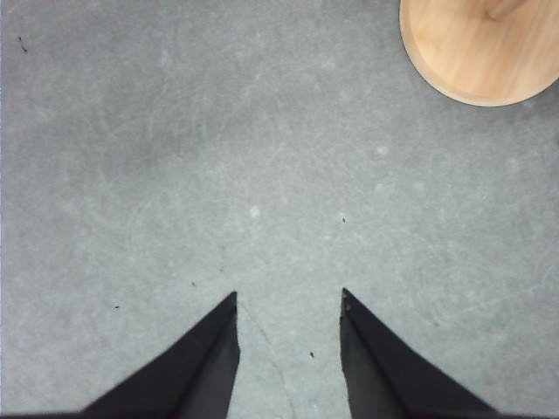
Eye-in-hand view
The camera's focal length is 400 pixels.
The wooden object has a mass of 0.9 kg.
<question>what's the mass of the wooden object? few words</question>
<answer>0.9 kg</answer>
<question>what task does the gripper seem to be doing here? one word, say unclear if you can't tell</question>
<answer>Unclear</answer>
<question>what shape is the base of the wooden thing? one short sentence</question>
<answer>The base looks round.</answer>
<question>The grey tabletop at (x=175, y=174): less than 20 cm from camera? (yes/no)</question>
<answer>No</answer>
<question>How far off is point (x=122, y=338) from whoever took this picture? A rough figure will do.</question>
<answer>It's 37 cm away.</answer>
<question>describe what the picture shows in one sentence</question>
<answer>An open black gripper is over a mostly bare, scuffed grey surface, with part of a light wooden disc with a post on it at the top right.</answer>
<question>Can you estimate how far point (x=208, y=135) is from the grey tabletop at (x=175, y=174)? A rough figure will do.</question>
<answer>Approximately 5 cm.</answer>
